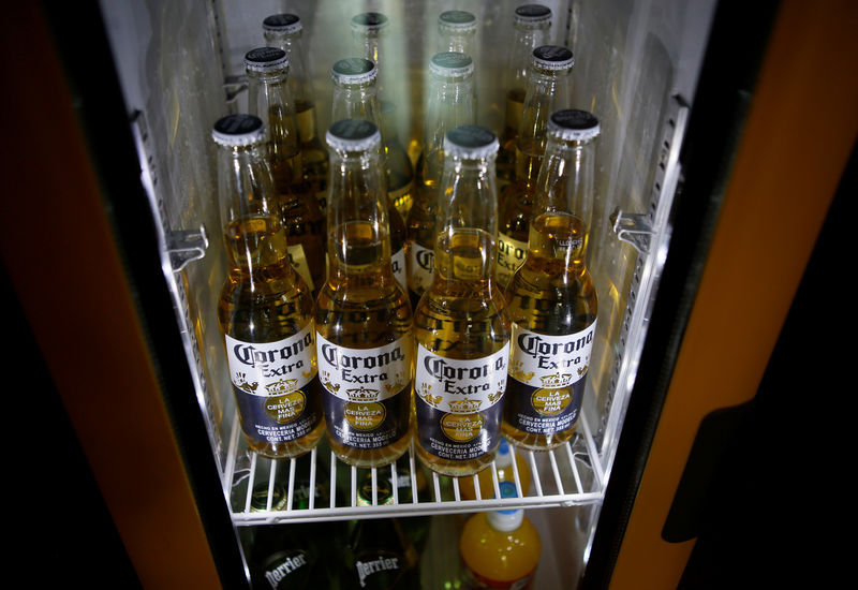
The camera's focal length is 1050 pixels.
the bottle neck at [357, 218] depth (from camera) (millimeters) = 615
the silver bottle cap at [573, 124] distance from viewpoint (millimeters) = 591
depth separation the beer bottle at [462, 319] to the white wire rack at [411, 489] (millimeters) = 142
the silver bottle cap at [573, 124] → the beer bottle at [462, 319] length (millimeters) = 136
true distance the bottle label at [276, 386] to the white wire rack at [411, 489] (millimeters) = 177
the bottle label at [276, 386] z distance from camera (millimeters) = 653
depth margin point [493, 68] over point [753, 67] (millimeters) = 294
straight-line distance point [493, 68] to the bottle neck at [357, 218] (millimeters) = 232
